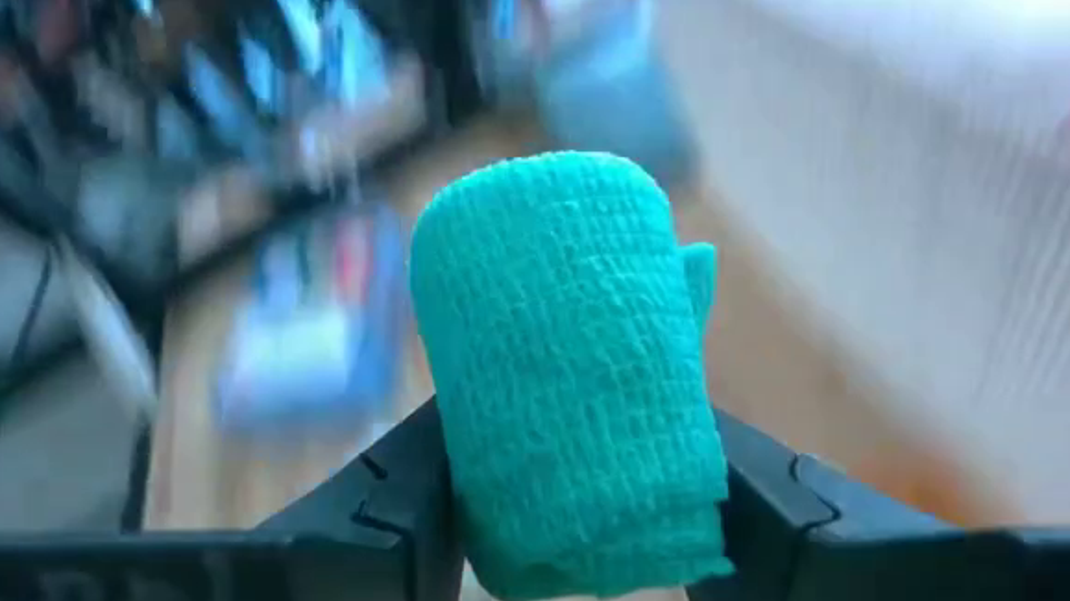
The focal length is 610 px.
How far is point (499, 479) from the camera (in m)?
0.071
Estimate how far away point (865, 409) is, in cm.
29.0
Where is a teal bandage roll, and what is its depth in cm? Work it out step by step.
Position in the image: (566, 367)
Edges: (555, 152), (583, 595)
Size in the image = √((583 - 555)² + (595 - 152)²) = 444 px
True size ≈ 5.4 cm
Distance from the camera = focal length × true size / size in the image = 610 × 5.4 / 444 = 7.4 cm
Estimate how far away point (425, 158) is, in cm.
56.3
